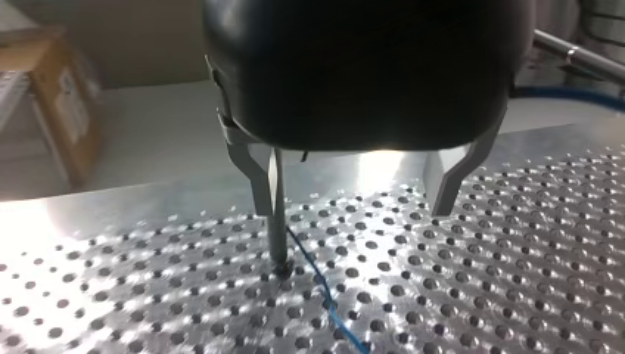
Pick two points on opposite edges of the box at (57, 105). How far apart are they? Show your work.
Actual size ≈ 55.0 cm
Endpoints: (22, 30), (89, 174)
Apparent size = √((89 - 22)² + (174 - 30)²) = 159 px
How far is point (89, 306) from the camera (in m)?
0.245
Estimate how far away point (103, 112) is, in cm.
203.7
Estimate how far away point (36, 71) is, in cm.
127.8
